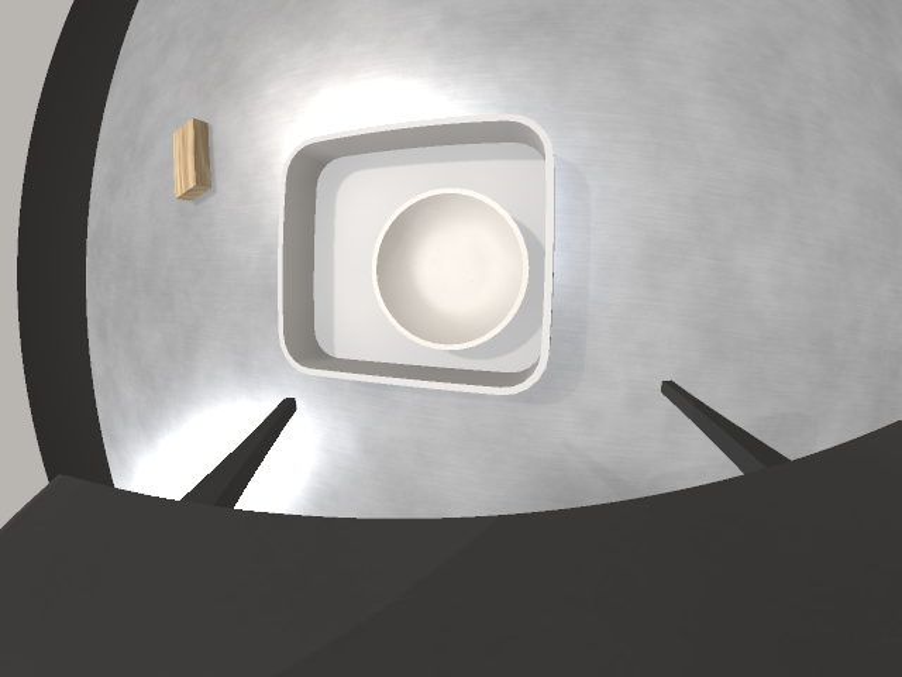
**Question:** Relative to the fingertips, is the block or the bowl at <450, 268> nearer?
**Answer:** The bowl.

**Question:** In the wrist image, what vertical offset does the tray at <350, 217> have from the end effector's pointing axis? Spell it out.
**Answer:** Up by five centimetres.

**Question:** how about the surface at <503, 144>, up or down from the gripper's centerline in the gripper cam?
**Answer:** Up.

**Question:** Identify whether the tray is left or right of the gripper in the image.
**Answer:** Left.

**Question:** What's the spacing between the jaw tips and the surface at <262, 404>? Spell it out.
**Answer:** Twenty-five centimetres.

**Question:** Looking at the image, how far left or right of the fingertips is the surface at <386, 113>? Spell it out.
**Answer:** Left by five centimetres.

**Question:** Give the along-axis distance from the fingertip plane to the tray. Spell it out.
**Answer:** Seventeen centimetres.

